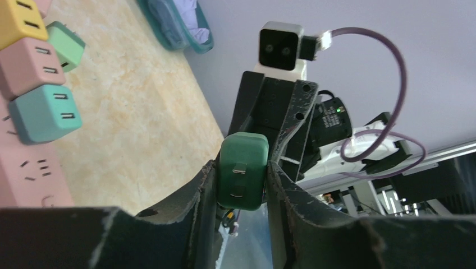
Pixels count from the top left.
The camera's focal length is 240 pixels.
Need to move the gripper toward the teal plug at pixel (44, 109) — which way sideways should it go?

left

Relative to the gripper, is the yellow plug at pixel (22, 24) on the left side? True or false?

true

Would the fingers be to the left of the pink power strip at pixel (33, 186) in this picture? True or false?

false

